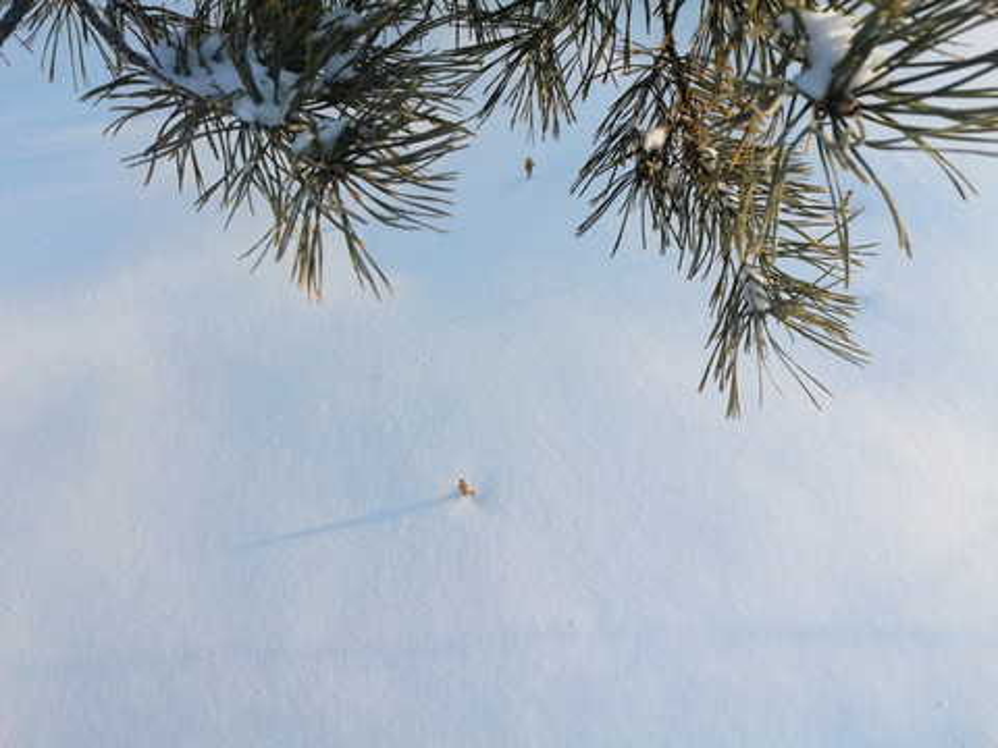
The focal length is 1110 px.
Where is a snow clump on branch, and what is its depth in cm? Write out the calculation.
Position in the image: (828, 52)
Endpoints: (805, 11), (849, 96)
Size in pixels = √((849 - 805)² + (96 - 11)²) = 96 px
Real size ≈ 4.0 cm
Distance from the camera = focal length × real size / size in pixels = 1110 × 4.0 / 96 = 46.2 cm
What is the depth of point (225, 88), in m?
0.539
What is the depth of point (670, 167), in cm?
68.9
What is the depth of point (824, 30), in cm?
46.7
